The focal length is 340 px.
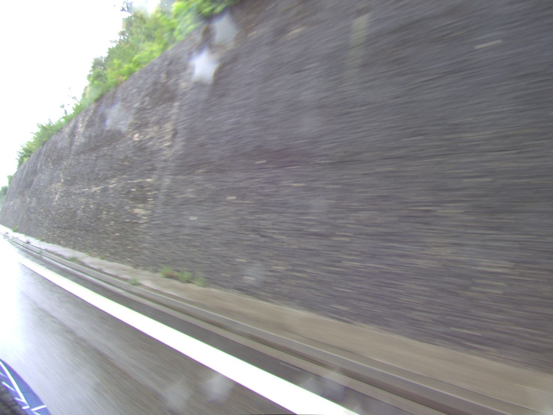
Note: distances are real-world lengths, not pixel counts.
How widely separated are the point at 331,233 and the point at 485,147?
2.00 metres

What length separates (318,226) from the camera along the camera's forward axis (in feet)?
15.8

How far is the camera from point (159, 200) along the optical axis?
8.15 m

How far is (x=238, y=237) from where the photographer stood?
598cm

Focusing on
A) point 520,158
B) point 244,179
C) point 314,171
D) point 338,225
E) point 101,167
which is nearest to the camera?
point 520,158

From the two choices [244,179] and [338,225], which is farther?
[244,179]

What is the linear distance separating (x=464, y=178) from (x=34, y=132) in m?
33.1

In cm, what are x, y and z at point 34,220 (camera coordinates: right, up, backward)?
(-1312, -68, -1901)

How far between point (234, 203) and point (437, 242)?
144 inches

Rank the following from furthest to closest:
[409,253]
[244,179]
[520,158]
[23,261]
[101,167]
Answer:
[101,167], [23,261], [244,179], [409,253], [520,158]

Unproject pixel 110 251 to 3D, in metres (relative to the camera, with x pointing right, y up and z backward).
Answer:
(-4.51, -1.17, -9.49)

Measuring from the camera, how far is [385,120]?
4.36 m

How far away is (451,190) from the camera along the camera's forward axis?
3647 millimetres

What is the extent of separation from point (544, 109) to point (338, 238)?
247 centimetres

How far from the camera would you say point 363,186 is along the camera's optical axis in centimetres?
433

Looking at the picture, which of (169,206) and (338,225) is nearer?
(338,225)

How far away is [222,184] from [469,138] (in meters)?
4.28

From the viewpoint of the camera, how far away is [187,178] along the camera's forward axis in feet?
24.3

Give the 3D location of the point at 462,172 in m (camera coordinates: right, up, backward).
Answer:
(1.95, 0.36, -3.57)

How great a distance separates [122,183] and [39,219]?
35.3 feet

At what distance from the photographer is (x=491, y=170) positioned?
338 cm

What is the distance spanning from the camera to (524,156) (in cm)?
319

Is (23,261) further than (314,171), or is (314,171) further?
(23,261)
